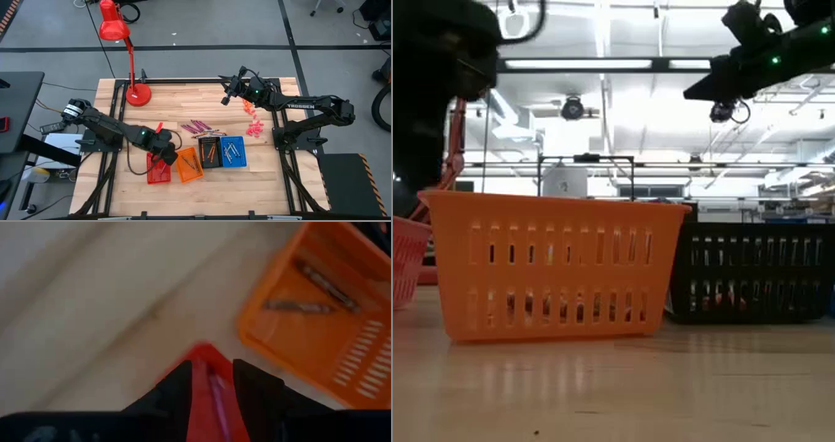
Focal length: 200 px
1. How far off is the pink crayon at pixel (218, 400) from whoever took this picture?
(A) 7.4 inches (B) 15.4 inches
(A) 7.4 inches
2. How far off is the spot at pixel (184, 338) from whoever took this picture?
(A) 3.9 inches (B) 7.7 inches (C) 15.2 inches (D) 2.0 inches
(B) 7.7 inches
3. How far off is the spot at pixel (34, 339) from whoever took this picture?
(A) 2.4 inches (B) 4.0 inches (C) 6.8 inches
(C) 6.8 inches
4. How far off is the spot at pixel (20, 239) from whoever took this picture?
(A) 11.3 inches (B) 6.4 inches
(B) 6.4 inches
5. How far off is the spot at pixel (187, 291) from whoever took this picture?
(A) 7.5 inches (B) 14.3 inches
(A) 7.5 inches
